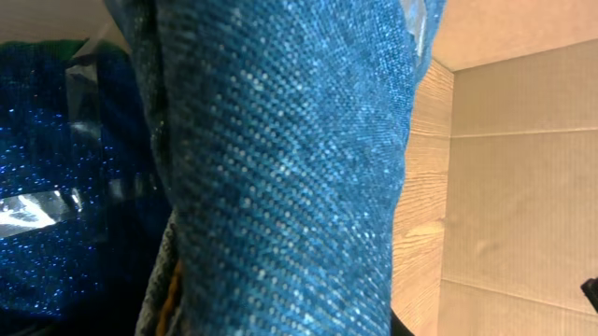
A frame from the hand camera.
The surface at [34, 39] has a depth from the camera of 18.0 centimeters.
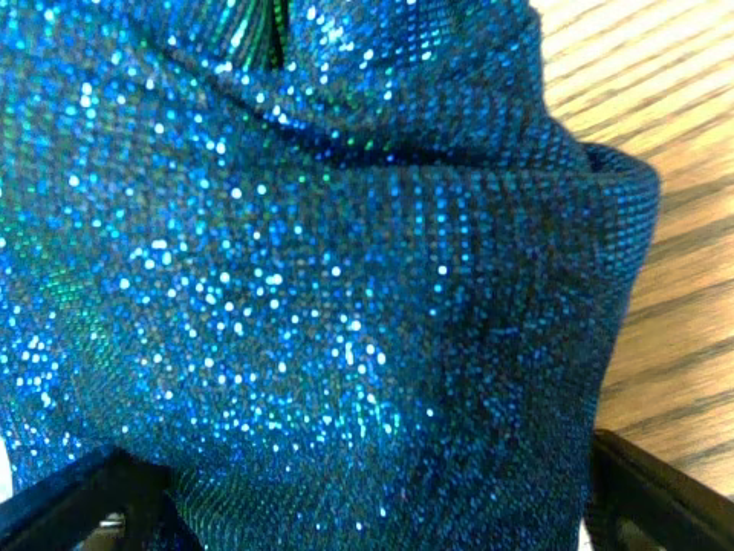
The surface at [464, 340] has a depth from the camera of 7.0 centimeters.
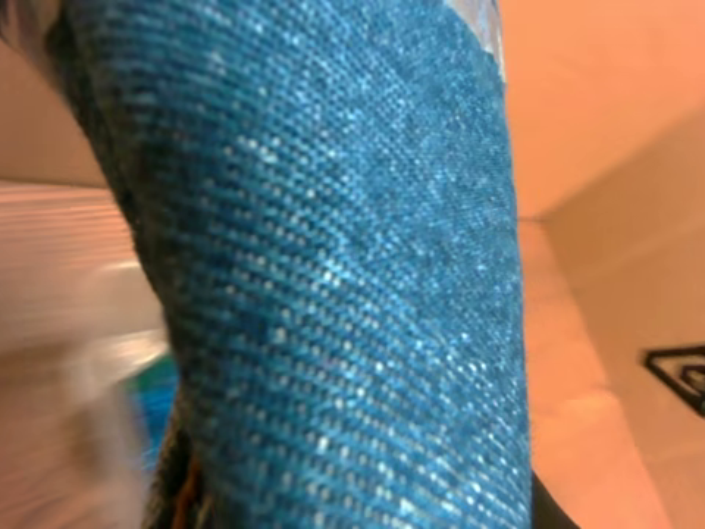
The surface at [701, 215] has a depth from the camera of 81.8 centimeters.
